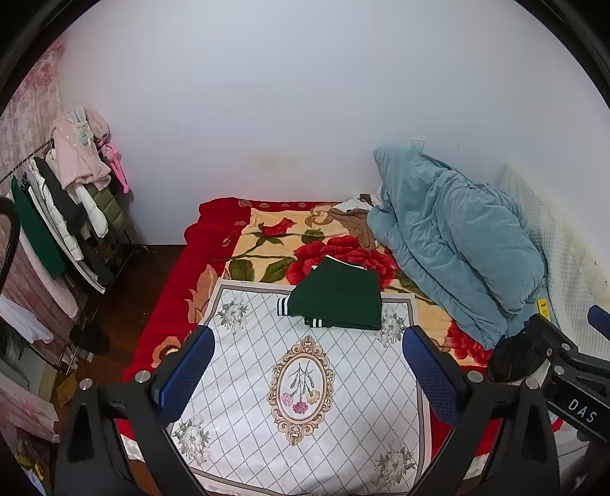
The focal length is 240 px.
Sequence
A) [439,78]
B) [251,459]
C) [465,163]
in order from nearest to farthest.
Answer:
[251,459] → [439,78] → [465,163]

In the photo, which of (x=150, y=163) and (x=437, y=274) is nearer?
(x=437, y=274)

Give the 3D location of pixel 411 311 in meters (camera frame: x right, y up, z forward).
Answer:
(0.411, -0.204, 0.848)

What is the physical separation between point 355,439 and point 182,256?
107.6 cm

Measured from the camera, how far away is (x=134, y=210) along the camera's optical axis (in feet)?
4.778

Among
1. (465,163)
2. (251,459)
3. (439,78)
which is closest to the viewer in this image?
(251,459)

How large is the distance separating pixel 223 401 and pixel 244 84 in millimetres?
1338

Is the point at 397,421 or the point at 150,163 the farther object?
the point at 150,163

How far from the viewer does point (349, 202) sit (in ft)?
4.435

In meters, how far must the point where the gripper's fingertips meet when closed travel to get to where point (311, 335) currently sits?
0.700

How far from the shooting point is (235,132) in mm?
1107

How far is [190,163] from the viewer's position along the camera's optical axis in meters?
1.228

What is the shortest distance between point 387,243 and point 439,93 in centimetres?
84.8

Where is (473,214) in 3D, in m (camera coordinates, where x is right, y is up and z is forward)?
(0.605, 0.158, 0.691)

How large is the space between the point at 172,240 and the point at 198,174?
0.686 m

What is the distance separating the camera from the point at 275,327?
0.820 m

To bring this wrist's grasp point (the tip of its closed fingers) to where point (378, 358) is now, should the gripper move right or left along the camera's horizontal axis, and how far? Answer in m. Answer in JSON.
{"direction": "right", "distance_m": 0.244}

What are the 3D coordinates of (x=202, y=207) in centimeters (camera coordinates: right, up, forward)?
(-65.4, 32.6, 137.8)

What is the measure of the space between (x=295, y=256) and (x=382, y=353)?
1.873 feet

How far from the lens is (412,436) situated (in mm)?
514

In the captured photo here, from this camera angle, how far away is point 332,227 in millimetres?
1228

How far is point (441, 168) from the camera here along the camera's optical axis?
3.019 ft

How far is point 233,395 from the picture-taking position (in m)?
0.629

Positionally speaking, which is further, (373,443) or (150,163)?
(150,163)

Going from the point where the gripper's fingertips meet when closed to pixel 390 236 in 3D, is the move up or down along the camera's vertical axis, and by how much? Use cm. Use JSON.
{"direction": "up", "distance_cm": 13.6}

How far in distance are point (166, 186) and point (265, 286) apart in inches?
40.89

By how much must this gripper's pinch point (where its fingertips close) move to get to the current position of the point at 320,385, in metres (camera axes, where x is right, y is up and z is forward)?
(0.045, -0.357, 0.533)
